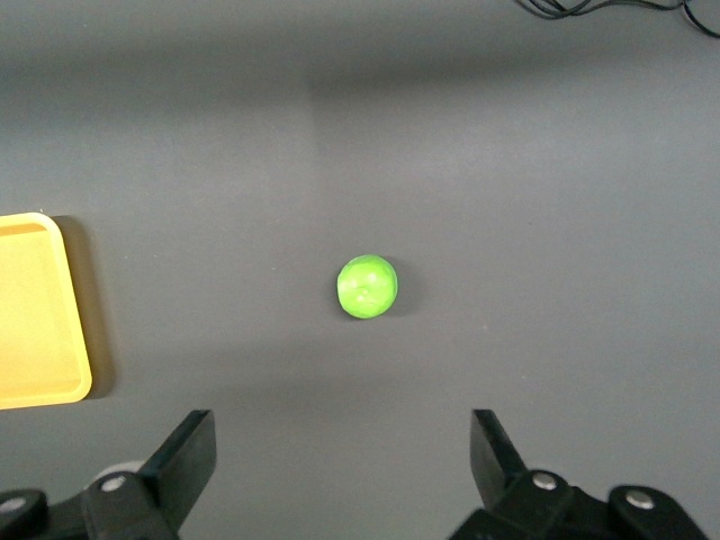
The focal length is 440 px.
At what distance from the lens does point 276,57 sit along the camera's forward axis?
54.9 centimetres

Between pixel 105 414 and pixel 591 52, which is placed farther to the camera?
pixel 105 414

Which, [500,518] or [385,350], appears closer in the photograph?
[500,518]

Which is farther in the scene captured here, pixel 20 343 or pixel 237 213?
pixel 20 343

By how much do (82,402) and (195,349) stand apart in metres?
0.195

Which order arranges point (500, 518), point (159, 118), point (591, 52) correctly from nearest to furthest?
point (500, 518) < point (591, 52) < point (159, 118)

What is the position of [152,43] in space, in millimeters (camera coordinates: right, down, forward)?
(-271, -295, 556)

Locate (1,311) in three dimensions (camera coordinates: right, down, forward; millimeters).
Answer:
(-516, 56, 616)

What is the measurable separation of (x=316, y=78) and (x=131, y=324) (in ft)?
1.384

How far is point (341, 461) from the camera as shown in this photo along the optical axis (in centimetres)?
61.8

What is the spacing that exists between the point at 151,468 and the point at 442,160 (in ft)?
1.651

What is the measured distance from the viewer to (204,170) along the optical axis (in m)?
0.574

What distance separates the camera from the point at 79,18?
558 millimetres

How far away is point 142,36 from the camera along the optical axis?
556 millimetres

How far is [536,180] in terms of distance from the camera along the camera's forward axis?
548 mm

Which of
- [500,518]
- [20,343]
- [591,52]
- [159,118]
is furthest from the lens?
[20,343]

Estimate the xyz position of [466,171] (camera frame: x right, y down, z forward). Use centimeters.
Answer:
(13.1, -12.7, 55.2)

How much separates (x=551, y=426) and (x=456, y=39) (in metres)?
0.521

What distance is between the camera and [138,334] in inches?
24.08

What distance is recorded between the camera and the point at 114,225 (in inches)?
23.31

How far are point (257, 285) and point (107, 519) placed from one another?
1.669ft

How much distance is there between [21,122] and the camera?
0.581m

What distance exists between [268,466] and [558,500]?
605 millimetres
